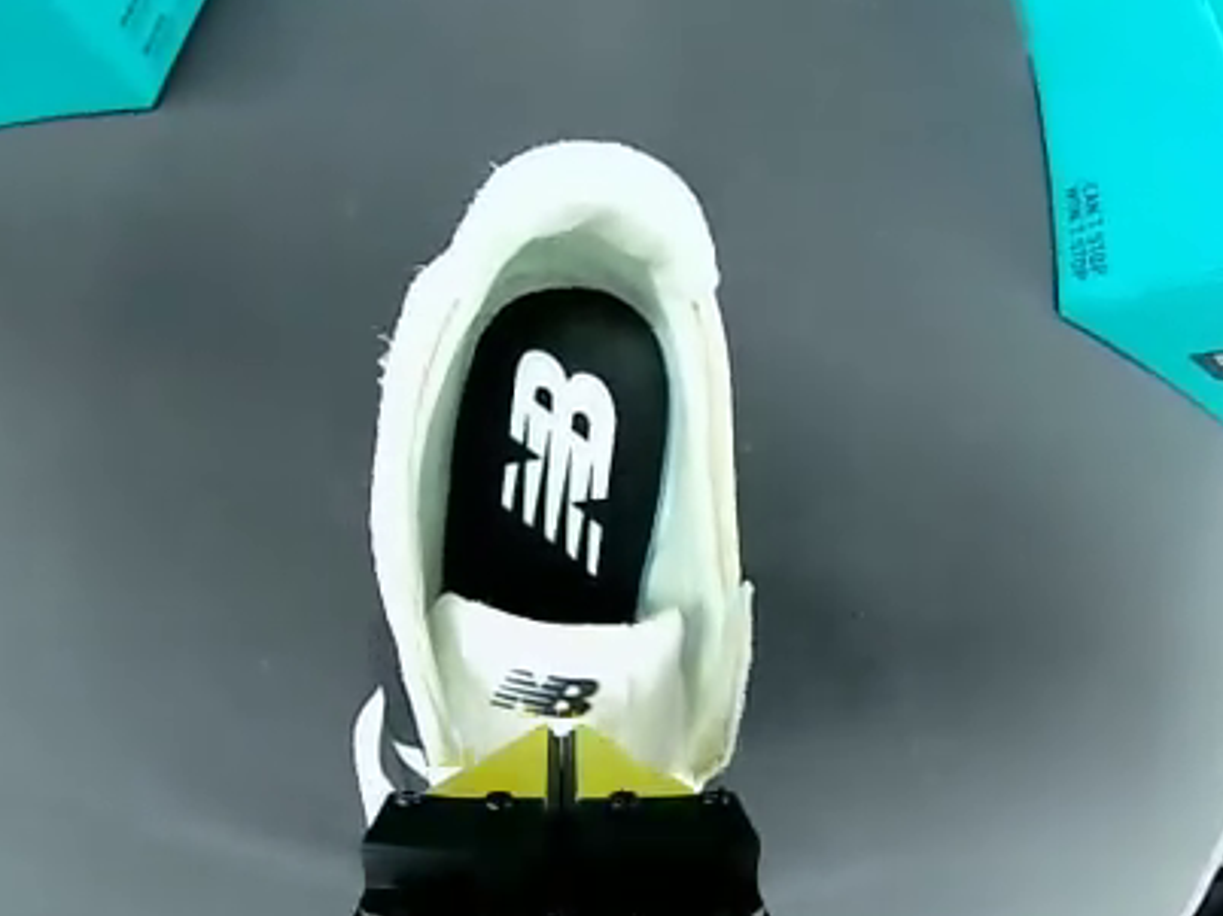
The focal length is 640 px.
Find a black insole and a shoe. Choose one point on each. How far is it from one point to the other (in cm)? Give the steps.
Black insole: pixel (561, 421), depth ≈ 17.3 cm
Shoe: pixel (555, 521), depth ≈ 17.5 cm
Gap in the image plane ≈ 2.7 cm
Depth gap = 17.5 - 17.3 = 0.2 cm
Distance = sqrt(gap in the image plane^2 + depth gap^2) = sqrt(2.7^2 + 0.2^2) = 2.7 cm
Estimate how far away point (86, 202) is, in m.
0.185
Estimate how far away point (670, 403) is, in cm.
15.8
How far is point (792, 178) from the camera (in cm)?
21.9
